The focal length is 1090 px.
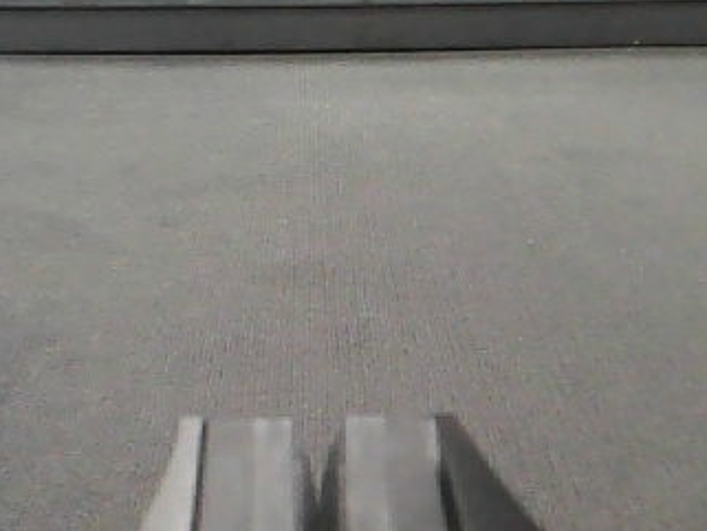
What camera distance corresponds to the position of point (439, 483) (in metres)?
0.102

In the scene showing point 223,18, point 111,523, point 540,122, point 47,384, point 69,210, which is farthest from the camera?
point 223,18

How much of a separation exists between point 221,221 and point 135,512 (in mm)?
260

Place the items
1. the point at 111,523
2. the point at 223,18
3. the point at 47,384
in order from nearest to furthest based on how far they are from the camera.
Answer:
the point at 111,523, the point at 47,384, the point at 223,18

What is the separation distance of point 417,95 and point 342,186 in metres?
0.207

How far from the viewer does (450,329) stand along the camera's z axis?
49.3 cm

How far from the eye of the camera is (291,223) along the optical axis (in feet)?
1.987

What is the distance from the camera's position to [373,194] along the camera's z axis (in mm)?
648

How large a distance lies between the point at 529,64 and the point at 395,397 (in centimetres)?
55.7

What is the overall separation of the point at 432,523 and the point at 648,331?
1.350 feet

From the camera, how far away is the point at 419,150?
0.719m

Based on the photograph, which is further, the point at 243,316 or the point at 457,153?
the point at 457,153

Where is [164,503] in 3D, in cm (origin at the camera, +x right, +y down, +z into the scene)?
(-1.7, 2.1, 10.0)

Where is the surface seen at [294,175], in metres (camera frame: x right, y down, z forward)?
(-0.037, -0.057, 0.679)

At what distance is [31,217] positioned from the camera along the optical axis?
61.4 centimetres

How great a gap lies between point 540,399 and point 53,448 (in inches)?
7.38

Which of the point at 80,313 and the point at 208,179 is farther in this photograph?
the point at 208,179

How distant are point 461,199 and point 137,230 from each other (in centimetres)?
18.9

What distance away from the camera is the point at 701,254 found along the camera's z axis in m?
0.566

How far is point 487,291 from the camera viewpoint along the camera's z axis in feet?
1.732

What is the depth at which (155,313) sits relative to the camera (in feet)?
1.655

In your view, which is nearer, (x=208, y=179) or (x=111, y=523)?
(x=111, y=523)

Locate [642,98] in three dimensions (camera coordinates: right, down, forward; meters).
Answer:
(0.217, -0.127, 0.826)
